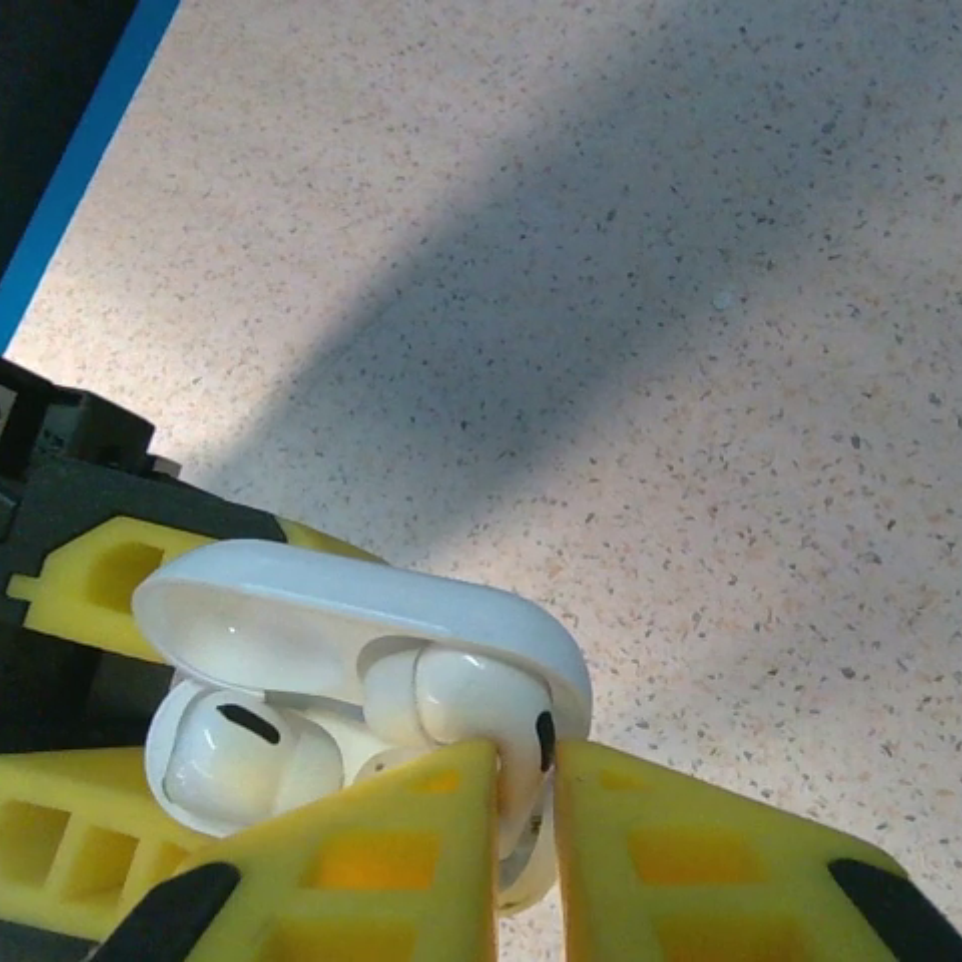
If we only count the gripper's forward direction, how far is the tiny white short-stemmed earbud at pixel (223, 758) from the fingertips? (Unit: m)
0.006 m
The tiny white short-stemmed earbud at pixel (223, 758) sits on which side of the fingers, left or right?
Left
